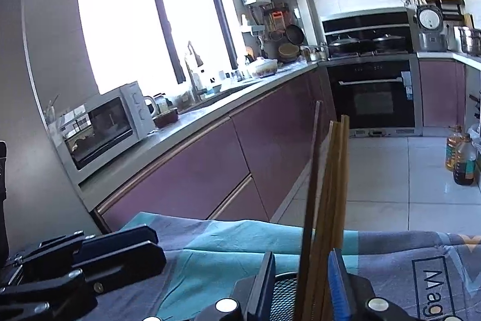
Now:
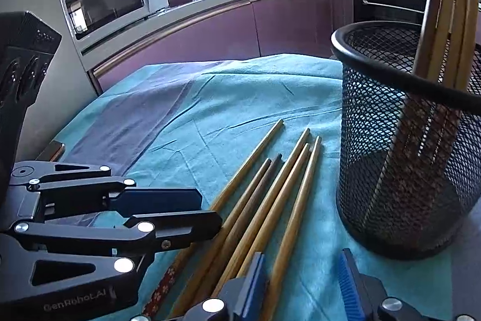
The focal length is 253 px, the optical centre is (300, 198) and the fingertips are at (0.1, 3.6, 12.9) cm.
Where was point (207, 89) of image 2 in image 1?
[188, 268]
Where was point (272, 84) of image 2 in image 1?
[234, 267]
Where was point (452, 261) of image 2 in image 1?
out of view
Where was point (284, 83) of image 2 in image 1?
[243, 265]
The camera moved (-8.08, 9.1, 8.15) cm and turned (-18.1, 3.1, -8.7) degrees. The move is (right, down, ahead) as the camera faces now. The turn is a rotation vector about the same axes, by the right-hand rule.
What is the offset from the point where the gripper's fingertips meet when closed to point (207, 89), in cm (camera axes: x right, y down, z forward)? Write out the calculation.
In image 1: (188, 268)
Lens distortion: too large to triangulate
Depth ≈ 25.6 cm
Right of the camera ≈ -10.6 cm
Down from the camera ≈ -12.4 cm
Offset = (right, down, depth) - fingertips = (-10.6, -12.4, 25.6) - (0.1, 3.6, 12.9) = (-10.7, -16.0, 12.7) cm
Between the fingers? no
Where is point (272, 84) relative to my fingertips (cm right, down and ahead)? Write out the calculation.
In image 1: (234, 267)
Lens distortion: too large to triangulate
Depth ≈ 24.5 cm
Right of the camera ≈ -2.9 cm
Down from the camera ≈ -11.9 cm
Offset = (right, down, depth) - fingertips = (-2.9, -11.9, 24.5) - (0.1, 3.6, 12.9) = (-3.0, -15.5, 11.6) cm
Between the fingers? no
